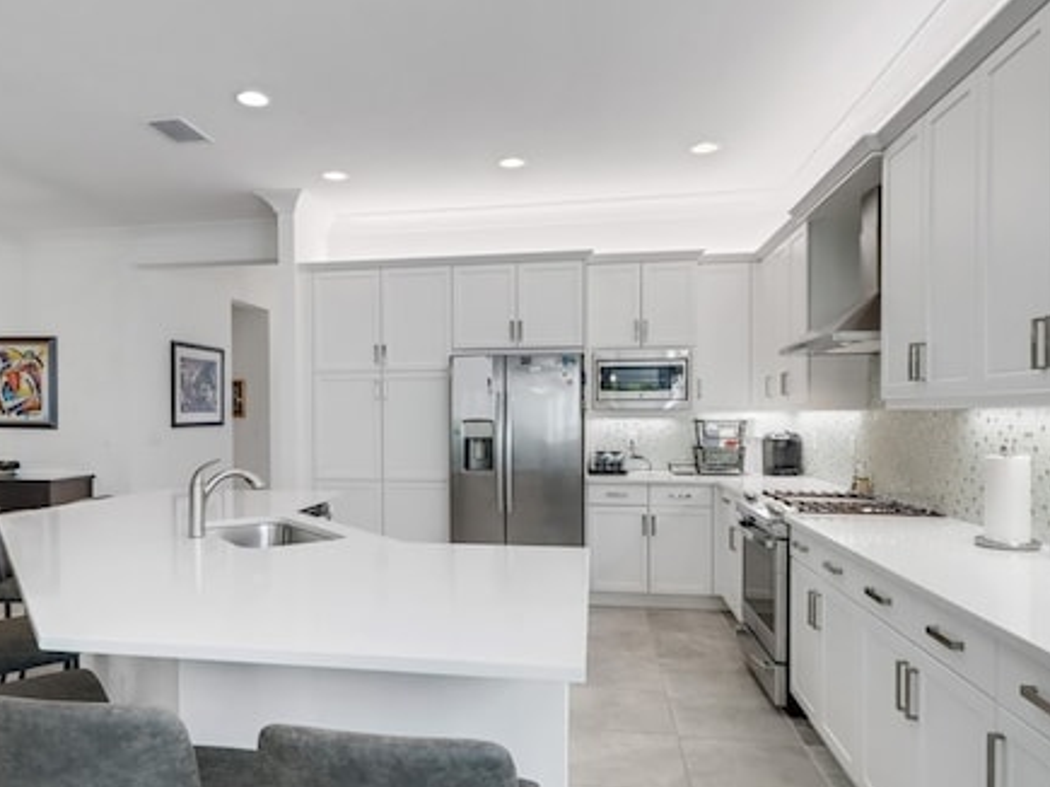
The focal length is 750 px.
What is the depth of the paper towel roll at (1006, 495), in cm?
240.4
